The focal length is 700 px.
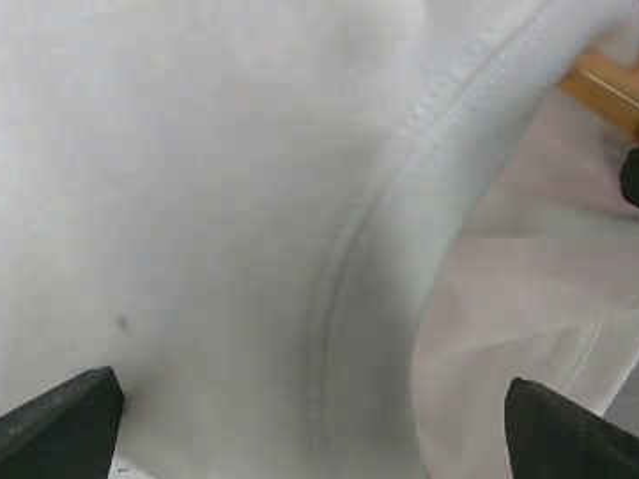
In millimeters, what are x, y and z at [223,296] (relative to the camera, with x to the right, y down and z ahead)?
(-19, 11, 135)

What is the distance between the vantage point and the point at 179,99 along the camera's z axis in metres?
0.123

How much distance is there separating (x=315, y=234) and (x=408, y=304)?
0.021m

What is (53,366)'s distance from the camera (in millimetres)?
144

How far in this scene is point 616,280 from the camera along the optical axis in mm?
156

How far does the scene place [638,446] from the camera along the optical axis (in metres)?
0.101

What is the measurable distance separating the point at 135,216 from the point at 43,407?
0.039m

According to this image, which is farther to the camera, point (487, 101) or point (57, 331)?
point (57, 331)

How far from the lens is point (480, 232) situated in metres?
0.152

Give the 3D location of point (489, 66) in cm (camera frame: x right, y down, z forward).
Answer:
(2.7, -2.7, 11.4)

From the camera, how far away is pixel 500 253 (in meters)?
0.154

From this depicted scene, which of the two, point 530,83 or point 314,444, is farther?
point 314,444

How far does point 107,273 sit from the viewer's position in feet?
0.446

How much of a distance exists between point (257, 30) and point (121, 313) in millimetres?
61

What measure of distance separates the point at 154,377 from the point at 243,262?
0.108ft

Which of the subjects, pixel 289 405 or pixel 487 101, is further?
pixel 289 405

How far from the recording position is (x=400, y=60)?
0.382 ft

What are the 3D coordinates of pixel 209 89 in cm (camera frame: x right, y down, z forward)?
(-1.9, -2.6, 12.2)

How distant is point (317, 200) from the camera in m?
0.126

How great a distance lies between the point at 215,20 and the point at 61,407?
70mm
